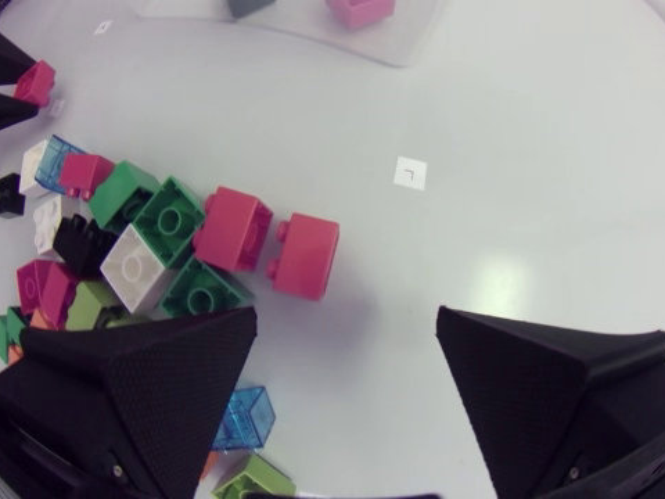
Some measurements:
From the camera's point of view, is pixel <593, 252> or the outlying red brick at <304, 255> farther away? Pixel <593, 252>.
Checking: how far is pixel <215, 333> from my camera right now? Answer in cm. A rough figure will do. 8 centimeters.
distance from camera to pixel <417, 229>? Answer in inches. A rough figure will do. 6 inches.
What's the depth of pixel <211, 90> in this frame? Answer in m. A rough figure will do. 0.16 meters.
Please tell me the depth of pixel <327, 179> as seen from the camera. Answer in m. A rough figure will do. 0.15 meters.
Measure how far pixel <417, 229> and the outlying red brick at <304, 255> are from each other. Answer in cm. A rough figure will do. 6 centimeters.
